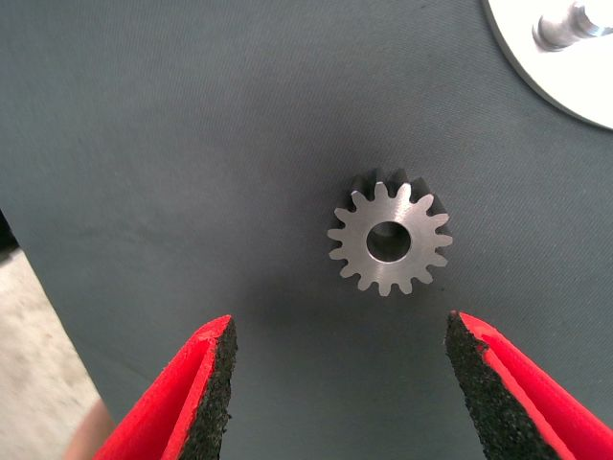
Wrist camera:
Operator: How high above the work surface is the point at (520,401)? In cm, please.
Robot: 9
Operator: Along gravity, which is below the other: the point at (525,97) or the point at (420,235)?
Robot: point at (525,97)
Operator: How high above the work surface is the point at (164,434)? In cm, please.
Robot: 10
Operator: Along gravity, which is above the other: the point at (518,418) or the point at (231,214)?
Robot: point at (518,418)
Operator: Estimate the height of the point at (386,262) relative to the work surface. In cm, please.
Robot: 2
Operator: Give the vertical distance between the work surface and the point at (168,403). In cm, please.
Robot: 9
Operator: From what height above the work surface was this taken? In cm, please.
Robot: 14
